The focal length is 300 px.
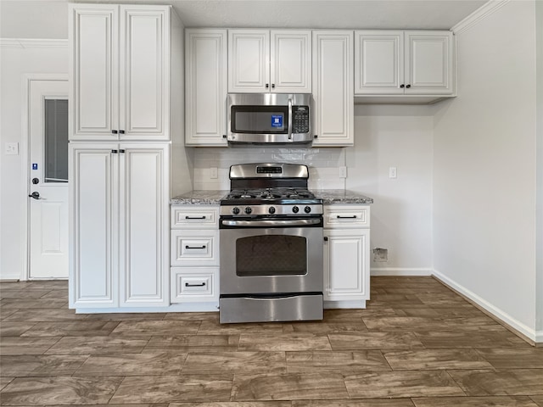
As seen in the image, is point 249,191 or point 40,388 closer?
point 40,388

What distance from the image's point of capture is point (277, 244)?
7.47 feet

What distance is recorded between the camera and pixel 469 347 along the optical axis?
1.91 m

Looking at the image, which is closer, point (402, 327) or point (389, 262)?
point (402, 327)

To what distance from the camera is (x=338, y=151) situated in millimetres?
3090

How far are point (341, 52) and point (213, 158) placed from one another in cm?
157

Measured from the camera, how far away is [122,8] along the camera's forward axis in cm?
226

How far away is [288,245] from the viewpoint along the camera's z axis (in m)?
2.28

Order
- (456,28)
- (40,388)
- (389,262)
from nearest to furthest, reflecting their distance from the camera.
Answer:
1. (40,388)
2. (456,28)
3. (389,262)

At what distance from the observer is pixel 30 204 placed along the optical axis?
311cm

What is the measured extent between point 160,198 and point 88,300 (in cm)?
98

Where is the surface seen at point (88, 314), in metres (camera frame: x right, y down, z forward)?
(-1.46, 0.89, 2.39)

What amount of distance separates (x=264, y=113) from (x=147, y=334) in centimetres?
199

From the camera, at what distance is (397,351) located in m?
1.86

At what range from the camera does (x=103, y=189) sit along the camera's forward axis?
2.31m

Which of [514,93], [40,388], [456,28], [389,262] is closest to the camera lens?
[40,388]

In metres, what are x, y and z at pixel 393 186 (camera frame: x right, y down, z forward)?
(1.31, -0.19, 3.21)

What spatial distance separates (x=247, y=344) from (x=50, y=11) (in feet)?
10.1

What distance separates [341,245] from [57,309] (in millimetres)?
2407

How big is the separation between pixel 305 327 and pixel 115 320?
4.76ft

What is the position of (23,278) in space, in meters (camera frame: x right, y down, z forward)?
(-2.60, 0.79, 3.13)

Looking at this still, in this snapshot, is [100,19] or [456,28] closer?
[100,19]

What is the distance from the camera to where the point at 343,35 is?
8.84 feet
